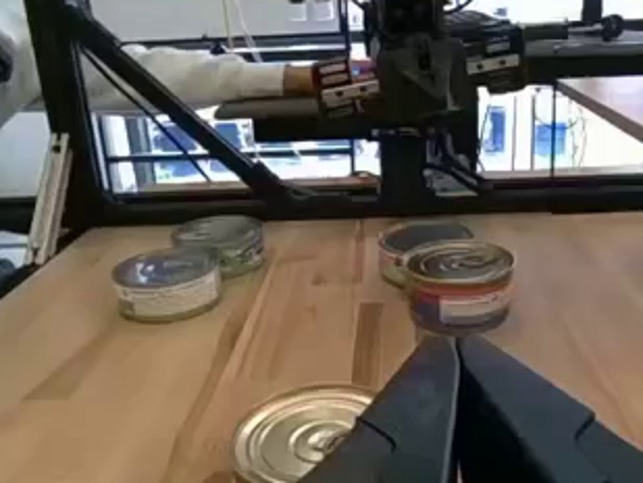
Operator: From this vantage point, how far off is the point at <496, 452>? Reply in plain English.
Robot: Estimated at 7.6 centimetres.
Operator: what's the real distance the point at <496, 452> to the point at <234, 263>
Reply in plain English.
Robot: Straight line: 55.9 centimetres.
Operator: How much distance separates the camera from the point at <177, 136>? Reply in plain English.
Robot: It's roughly 81.4 centimetres from the lens.
